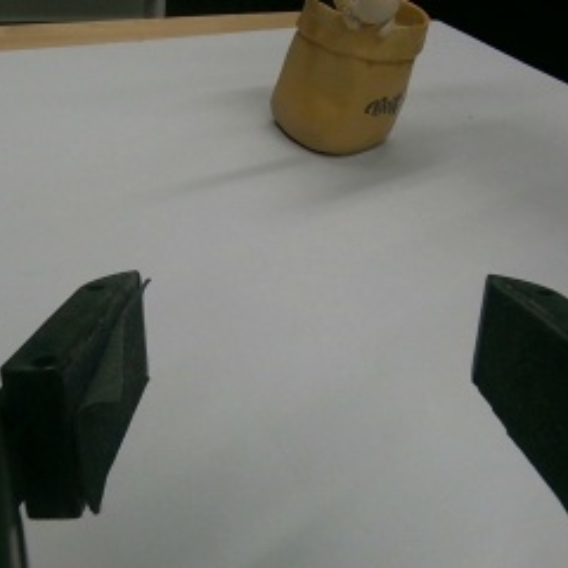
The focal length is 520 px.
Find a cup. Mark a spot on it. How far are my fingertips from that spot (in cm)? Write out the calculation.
Where the fingertips would meet: pixel (304, 318), depth ≈ 11.4 cm
Cup: pixel (346, 81), depth ≈ 28.8 cm
Forward = object depth - fingertip depth = 28.8 - 11.4 = 17.4 cm
Right of the fingertips ≈ 3.9 cm
Down from the fingertips ≈ -12.1 cm
Straight-line distance = √(forward² + right² + down²) = √(17.4² + 3.9² + (-12.1)²) = 21.5 cm
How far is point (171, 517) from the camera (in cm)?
14.8
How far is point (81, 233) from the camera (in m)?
0.228
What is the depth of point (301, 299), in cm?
22.4
